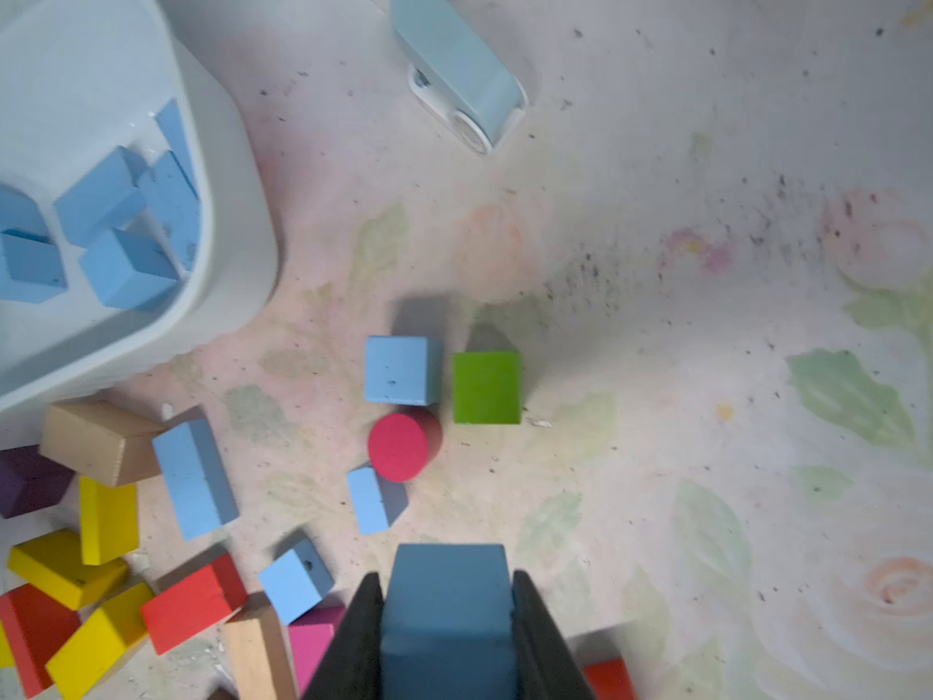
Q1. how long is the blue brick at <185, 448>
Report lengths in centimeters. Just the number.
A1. 6.0

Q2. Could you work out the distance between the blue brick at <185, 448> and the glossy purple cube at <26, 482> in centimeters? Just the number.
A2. 10.8

